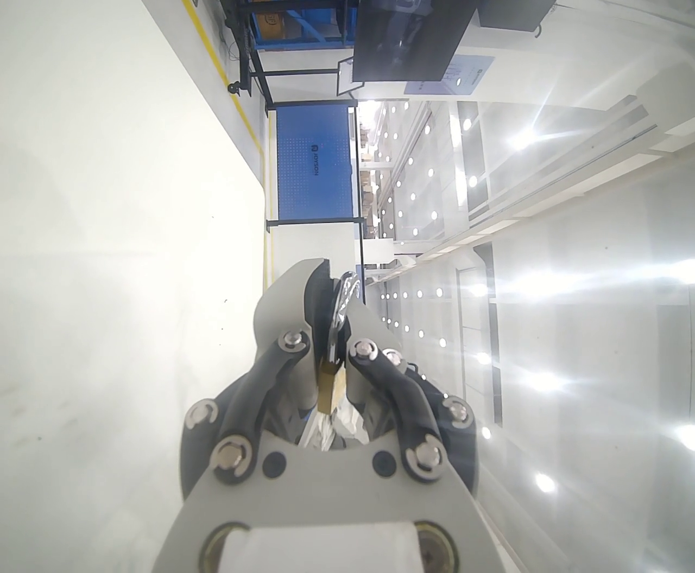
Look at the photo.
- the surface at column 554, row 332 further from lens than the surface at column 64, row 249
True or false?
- true
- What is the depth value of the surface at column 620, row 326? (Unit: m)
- around 2.92 metres
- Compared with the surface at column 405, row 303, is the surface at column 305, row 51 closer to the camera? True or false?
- true
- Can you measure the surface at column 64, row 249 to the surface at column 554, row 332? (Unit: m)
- around 4.98 metres
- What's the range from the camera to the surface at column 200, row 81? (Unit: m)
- around 1.55 metres
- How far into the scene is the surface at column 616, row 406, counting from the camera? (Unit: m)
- around 2.96 metres
